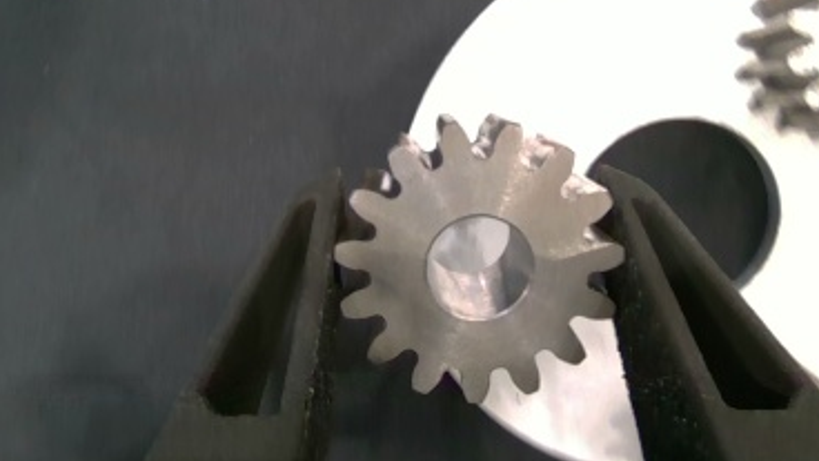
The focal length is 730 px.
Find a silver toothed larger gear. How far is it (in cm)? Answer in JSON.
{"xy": [501, 299], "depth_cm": 10.7}
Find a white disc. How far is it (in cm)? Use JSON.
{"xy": [599, 54], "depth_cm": 16.8}
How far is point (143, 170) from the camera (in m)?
0.198
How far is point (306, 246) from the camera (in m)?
0.104
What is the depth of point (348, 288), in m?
0.111
